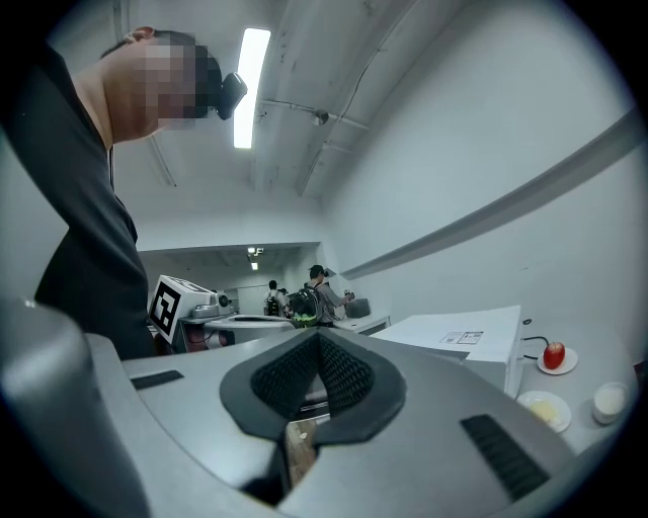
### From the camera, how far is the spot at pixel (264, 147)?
roughly 6.0 ft

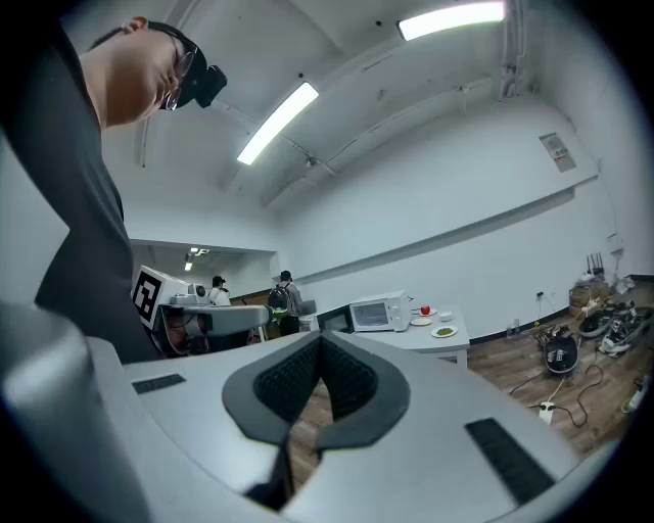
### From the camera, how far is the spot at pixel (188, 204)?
roughly 6.5 ft

